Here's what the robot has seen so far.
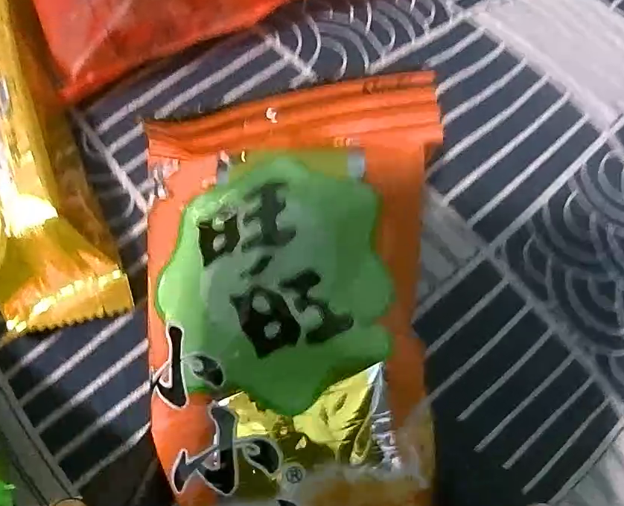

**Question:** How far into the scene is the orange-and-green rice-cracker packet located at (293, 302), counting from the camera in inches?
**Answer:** approx. 3.7 in

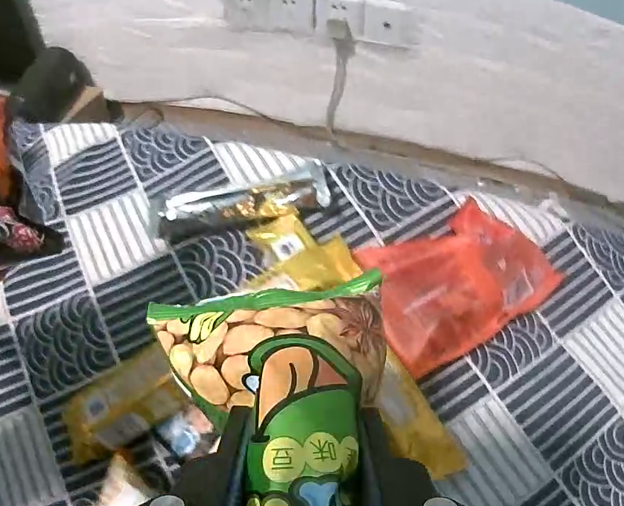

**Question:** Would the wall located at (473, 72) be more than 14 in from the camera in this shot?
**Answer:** yes

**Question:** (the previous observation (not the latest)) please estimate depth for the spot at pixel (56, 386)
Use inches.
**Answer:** approx. 4.7 in

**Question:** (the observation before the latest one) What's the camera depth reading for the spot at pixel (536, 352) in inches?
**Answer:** approx. 5.0 in

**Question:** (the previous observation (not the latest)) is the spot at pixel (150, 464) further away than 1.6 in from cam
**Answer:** yes

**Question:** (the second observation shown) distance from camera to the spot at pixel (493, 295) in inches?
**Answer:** approx. 12.2 in

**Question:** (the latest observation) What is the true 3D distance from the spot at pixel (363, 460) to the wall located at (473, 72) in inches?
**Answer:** approx. 31.6 in

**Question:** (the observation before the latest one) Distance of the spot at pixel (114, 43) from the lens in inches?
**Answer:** approx. 5.6 in

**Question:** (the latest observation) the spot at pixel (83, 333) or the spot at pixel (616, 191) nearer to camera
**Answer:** the spot at pixel (83, 333)

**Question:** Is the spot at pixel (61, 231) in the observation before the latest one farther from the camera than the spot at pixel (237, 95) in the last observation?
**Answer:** no

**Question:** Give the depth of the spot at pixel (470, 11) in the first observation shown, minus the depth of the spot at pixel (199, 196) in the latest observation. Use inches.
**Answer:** -7.5 in

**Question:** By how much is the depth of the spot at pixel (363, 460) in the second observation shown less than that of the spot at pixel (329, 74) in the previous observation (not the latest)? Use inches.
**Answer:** 2.5 in

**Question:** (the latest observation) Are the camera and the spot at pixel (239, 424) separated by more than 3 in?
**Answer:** yes

